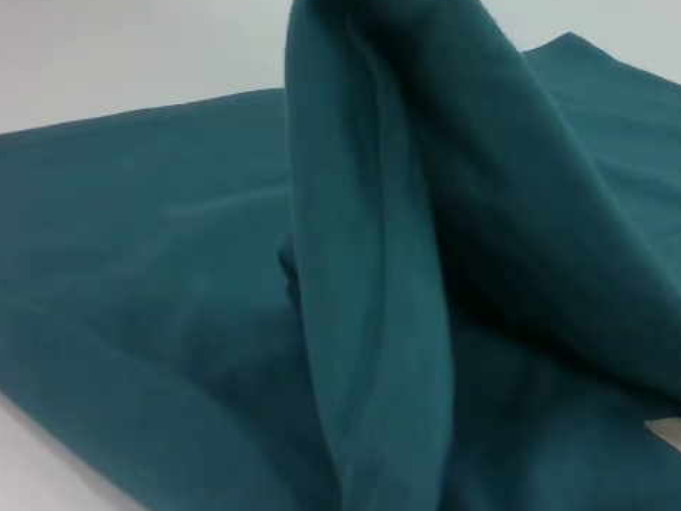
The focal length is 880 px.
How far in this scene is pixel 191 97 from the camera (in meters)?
0.544

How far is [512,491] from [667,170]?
0.286 meters

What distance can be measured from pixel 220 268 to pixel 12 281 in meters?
0.079

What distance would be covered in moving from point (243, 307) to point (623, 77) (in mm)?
403

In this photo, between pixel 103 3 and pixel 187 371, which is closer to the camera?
pixel 187 371

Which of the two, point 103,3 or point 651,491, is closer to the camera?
point 651,491

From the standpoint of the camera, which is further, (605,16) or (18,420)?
(605,16)

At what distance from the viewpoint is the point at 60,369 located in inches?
11.68

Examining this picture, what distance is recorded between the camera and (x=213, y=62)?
606 mm

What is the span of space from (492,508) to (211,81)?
15.39 inches

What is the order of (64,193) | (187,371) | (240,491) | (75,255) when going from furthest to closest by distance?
(64,193) > (75,255) > (187,371) > (240,491)

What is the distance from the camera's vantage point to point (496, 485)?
261 millimetres

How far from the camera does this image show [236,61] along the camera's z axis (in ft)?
2.011

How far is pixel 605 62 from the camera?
0.650 meters

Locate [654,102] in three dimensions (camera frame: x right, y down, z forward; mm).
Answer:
(210, -103, 586)

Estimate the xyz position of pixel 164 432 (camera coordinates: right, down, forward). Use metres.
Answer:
(-0.054, 0.054, 0.274)

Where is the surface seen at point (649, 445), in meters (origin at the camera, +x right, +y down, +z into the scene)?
(0.098, 0.060, 0.282)

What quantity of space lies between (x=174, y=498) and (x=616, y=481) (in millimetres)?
130

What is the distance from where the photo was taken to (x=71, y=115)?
50.5cm

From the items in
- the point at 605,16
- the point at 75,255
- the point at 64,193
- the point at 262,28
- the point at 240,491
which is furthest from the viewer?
the point at 605,16

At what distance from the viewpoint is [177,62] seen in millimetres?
601

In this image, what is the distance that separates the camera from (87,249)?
36.8 centimetres

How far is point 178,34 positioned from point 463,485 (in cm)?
48.8
